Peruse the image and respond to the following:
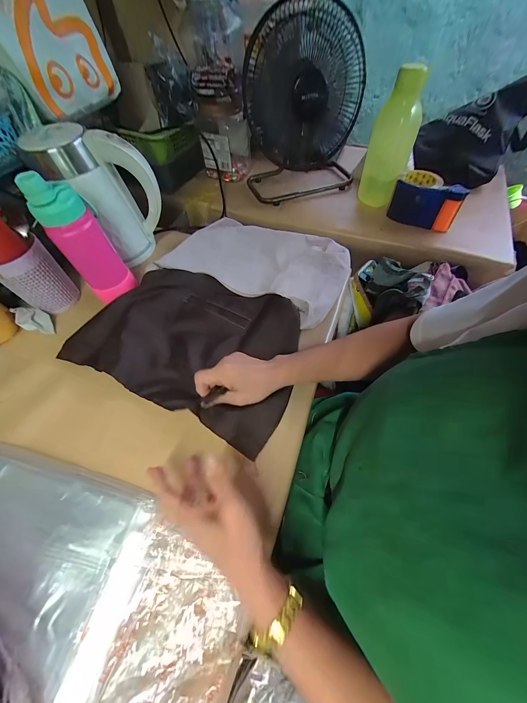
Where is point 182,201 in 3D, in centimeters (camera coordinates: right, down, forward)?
(-23.0, -43.0, 76.8)

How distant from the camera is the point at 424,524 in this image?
0.156m

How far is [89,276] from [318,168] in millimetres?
718

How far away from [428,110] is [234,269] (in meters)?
2.277

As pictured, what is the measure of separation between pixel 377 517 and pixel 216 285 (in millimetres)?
446

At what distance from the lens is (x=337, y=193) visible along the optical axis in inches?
29.43

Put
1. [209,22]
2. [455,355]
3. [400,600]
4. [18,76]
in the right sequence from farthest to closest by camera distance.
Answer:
[209,22], [18,76], [455,355], [400,600]

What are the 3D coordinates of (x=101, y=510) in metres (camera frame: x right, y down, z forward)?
(-0.197, 0.196, 0.311)

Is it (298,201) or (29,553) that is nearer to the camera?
(29,553)

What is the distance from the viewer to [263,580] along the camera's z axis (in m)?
0.210

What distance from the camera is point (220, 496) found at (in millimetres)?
245

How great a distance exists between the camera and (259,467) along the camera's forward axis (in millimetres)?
340

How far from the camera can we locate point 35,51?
47.4 cm

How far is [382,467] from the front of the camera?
0.206 metres

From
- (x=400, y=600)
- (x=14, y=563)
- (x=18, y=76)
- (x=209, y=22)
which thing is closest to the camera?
(x=400, y=600)

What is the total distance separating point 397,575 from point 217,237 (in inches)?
24.68

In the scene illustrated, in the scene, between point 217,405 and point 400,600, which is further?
point 217,405

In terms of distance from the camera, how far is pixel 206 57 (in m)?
0.670

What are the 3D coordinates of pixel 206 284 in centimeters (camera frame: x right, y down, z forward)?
(-10.8, -12.7, 50.8)

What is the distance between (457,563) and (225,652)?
10.08 inches

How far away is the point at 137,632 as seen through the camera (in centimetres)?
24.9

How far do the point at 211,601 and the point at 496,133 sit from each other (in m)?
1.182

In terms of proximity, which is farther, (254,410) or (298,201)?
(298,201)
